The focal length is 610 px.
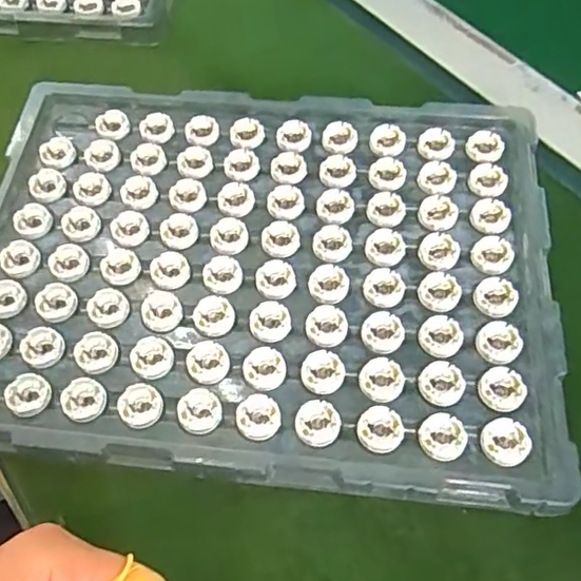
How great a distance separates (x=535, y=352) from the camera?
13.12 inches

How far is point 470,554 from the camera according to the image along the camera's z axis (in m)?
0.292

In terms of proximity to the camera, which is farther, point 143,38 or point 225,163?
point 143,38

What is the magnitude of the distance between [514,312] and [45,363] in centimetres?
26.5

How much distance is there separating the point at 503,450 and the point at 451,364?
0.165 feet

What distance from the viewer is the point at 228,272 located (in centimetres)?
36.0

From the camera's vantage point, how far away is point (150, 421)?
0.318 meters

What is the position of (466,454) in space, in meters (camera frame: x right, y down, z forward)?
(0.089, 0.083, 0.310)

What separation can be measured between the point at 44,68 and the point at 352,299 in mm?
306

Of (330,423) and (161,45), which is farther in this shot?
(161,45)

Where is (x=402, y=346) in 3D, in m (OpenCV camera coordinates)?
(0.062, 0.031, 0.339)

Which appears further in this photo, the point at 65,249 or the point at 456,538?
the point at 65,249

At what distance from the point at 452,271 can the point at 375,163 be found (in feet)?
0.295

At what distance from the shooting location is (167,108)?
42.3 centimetres

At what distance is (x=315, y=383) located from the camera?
12.84 inches

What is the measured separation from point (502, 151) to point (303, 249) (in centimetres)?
15.0

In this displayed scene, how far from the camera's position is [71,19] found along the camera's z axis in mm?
474

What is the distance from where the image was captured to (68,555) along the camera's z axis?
214mm

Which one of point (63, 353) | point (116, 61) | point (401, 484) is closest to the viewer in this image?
point (401, 484)

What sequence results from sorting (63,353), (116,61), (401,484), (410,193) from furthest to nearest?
1. (116,61)
2. (410,193)
3. (63,353)
4. (401,484)

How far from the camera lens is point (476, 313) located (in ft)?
1.141

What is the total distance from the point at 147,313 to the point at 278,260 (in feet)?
0.273

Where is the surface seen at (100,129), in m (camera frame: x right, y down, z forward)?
(-0.132, -0.112, 0.416)
